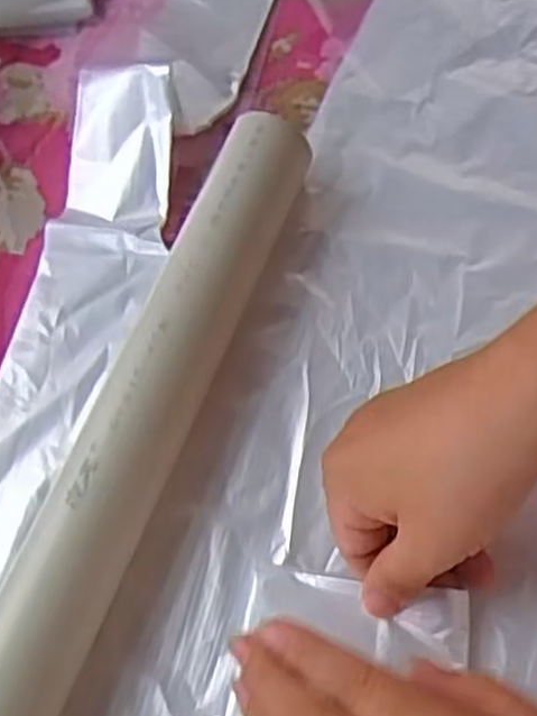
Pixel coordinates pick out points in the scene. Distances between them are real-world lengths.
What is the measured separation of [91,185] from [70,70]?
80 millimetres

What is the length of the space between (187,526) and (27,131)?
0.747 ft

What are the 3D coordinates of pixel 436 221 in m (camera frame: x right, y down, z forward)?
(0.080, -0.063, 0.388)

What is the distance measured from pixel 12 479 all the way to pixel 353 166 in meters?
0.213

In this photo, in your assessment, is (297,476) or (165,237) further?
(165,237)

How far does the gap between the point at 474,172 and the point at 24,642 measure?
11.15 inches

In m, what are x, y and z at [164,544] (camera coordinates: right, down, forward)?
(-0.042, 0.078, 0.342)

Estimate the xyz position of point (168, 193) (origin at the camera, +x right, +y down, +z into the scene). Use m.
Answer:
(-0.046, -0.076, 0.407)

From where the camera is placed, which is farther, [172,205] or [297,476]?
[172,205]

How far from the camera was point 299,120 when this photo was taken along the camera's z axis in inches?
16.84

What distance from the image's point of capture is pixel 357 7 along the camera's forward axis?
0.447m

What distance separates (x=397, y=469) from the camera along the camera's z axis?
271 mm

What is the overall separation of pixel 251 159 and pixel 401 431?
0.512 ft

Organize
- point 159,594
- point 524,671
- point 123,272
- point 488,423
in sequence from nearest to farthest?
point 488,423, point 524,671, point 159,594, point 123,272

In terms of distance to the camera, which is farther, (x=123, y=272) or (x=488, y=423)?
(x=123, y=272)

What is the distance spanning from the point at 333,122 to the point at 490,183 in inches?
3.30

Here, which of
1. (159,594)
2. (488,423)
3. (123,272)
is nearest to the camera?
(488,423)

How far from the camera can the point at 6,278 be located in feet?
1.332

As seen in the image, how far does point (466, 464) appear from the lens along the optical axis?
0.840 feet

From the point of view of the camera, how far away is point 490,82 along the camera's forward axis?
0.417m

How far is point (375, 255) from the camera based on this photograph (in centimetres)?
38.6

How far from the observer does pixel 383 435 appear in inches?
10.93

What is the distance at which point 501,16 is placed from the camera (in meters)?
0.432
